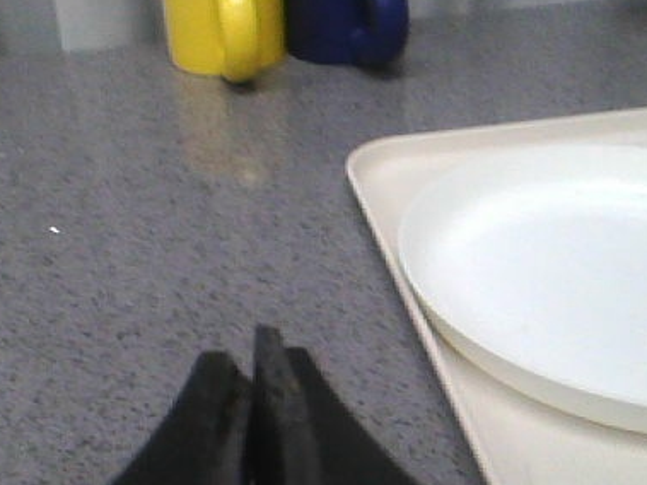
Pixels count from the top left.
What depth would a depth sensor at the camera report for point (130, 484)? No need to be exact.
The depth is 8 cm.

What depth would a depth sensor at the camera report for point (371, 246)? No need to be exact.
The depth is 39 cm.

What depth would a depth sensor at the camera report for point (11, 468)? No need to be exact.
The depth is 28 cm.

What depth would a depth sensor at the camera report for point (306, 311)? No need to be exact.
The depth is 35 cm.

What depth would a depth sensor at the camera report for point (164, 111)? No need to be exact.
The depth is 54 cm.

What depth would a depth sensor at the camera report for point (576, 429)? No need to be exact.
The depth is 29 cm.

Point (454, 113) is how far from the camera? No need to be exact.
52 cm, roughly.

